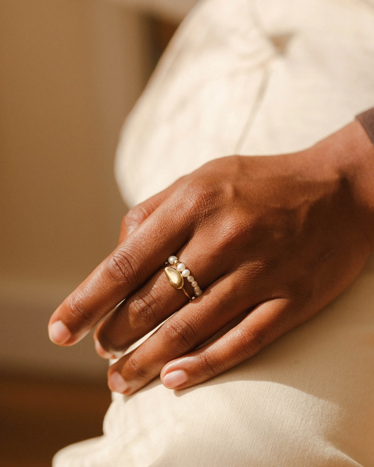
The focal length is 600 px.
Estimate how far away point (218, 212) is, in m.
0.271
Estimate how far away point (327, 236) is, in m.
0.280
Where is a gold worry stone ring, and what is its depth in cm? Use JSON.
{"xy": [180, 276], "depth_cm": 26.5}
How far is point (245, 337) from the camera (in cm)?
25.7
